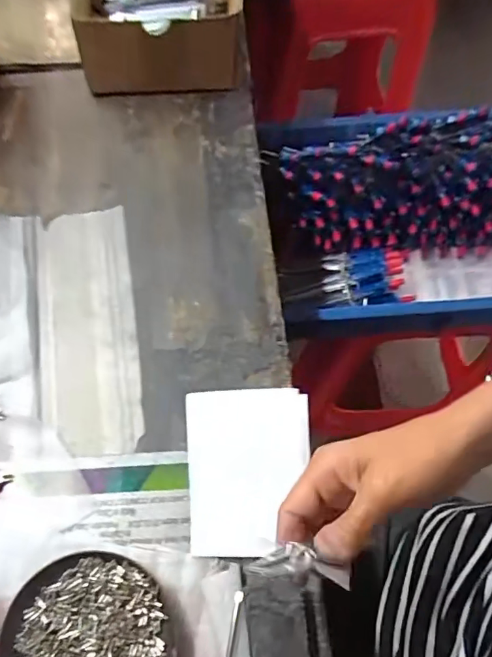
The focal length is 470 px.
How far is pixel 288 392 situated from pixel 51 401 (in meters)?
0.196

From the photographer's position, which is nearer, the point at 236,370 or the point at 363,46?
the point at 236,370

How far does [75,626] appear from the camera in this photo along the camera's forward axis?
0.279 metres

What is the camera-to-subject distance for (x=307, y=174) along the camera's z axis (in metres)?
0.582

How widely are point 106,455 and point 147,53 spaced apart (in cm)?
37.7

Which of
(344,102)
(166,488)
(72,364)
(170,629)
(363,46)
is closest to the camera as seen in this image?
(170,629)

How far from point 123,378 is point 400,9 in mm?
894

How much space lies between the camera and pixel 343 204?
611 millimetres

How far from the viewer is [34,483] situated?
33.7 centimetres

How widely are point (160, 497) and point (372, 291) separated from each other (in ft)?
1.188

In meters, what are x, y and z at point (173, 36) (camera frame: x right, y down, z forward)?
(-0.070, -0.251, 0.487)

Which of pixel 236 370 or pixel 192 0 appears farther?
pixel 192 0

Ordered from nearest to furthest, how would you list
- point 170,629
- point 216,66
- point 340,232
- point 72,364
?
point 170,629 → point 72,364 → point 216,66 → point 340,232

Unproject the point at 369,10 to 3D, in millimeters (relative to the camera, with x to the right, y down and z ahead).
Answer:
(197, -511, 964)

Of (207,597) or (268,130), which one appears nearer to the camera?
(207,597)

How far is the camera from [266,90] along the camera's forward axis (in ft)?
3.769

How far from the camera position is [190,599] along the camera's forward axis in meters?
0.300

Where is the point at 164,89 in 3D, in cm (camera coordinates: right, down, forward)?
(-8.8, -23.3, 53.9)

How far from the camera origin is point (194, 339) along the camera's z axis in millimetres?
415

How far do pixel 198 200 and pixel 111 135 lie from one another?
0.365 ft

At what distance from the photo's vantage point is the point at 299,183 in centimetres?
58.9

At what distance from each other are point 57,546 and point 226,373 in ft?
0.632

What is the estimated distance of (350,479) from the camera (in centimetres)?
26.7
